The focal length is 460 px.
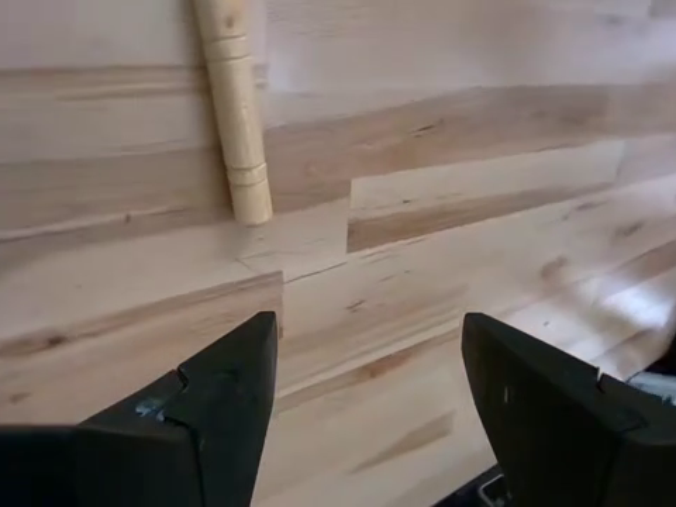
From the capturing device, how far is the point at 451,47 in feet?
0.815

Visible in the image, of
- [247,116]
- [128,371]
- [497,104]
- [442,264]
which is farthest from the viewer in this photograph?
[442,264]

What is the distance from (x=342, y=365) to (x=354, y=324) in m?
0.031

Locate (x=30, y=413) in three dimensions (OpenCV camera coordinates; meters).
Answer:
(-0.136, 0.071, 0.196)

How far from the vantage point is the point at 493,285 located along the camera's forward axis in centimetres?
36.7

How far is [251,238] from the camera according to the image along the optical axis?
22.5 cm

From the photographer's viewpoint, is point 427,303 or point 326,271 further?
point 427,303

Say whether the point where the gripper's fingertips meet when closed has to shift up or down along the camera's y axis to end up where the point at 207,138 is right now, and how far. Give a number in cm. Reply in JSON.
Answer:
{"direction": "up", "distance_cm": 6.9}

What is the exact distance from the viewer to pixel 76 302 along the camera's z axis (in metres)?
0.189

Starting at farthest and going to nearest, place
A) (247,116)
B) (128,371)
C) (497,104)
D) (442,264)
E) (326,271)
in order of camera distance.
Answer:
(442,264) → (497,104) → (326,271) → (128,371) → (247,116)

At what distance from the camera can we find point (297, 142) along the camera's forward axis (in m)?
0.219

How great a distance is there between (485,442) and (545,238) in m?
0.237

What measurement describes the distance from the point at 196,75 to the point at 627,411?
0.587 feet

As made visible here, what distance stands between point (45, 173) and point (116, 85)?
42mm

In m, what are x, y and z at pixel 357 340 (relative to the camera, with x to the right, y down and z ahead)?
(0.012, 0.057, 0.301)

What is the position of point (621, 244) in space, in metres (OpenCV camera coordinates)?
(0.291, -0.009, 0.473)

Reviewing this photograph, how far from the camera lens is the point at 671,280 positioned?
609 mm

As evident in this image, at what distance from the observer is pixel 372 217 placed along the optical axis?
26.5 cm

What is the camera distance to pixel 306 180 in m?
0.230

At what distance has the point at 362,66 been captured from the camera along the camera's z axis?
22.2cm

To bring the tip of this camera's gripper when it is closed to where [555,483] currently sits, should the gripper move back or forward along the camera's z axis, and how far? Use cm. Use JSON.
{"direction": "back", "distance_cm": 4.1}

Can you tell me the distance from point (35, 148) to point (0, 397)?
108 millimetres

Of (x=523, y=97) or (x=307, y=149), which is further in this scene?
(x=523, y=97)

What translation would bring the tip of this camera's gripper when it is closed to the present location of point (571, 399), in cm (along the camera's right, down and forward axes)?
(2.6, 0.1, -4.5)

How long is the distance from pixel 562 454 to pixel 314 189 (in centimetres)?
18.5

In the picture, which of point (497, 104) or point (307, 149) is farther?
point (497, 104)

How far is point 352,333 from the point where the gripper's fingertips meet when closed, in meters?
0.188
